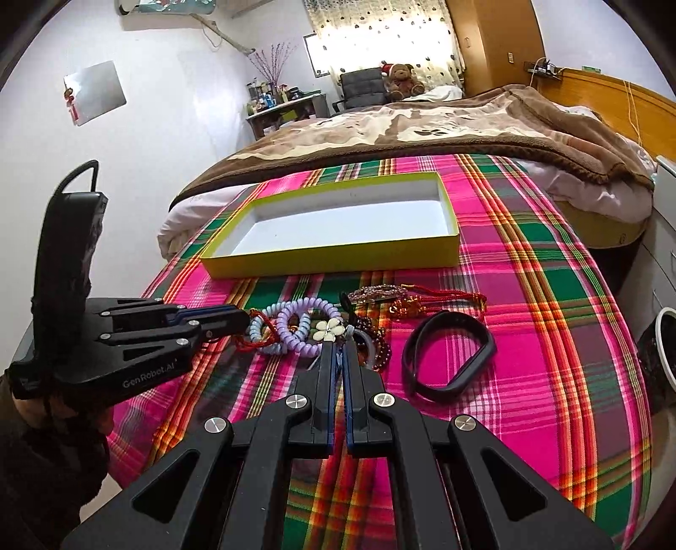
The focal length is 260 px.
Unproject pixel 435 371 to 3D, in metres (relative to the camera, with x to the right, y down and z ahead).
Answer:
(0.063, 0.056, 0.151)

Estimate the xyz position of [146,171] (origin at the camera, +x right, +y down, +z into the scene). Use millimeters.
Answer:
(-1200, -705, 1204)

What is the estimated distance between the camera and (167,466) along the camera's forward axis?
4.2 cm

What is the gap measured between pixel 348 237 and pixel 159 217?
5.304ft

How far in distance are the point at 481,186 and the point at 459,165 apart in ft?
0.286

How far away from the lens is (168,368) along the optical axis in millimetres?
107

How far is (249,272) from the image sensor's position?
0.889 ft

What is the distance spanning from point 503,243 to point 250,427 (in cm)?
25.6

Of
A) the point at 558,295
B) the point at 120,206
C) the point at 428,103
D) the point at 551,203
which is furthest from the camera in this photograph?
the point at 428,103

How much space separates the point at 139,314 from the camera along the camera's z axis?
0.147m

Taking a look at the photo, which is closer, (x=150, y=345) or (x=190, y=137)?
(x=150, y=345)

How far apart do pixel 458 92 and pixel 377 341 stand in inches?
102.43

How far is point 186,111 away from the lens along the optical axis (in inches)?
55.64

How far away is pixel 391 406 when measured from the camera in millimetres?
73

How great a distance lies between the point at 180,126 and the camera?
4.574 feet

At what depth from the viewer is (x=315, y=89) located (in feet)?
7.110

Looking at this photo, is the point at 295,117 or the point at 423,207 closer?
the point at 423,207

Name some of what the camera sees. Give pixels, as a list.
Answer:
- flower hair-tie (328,330)
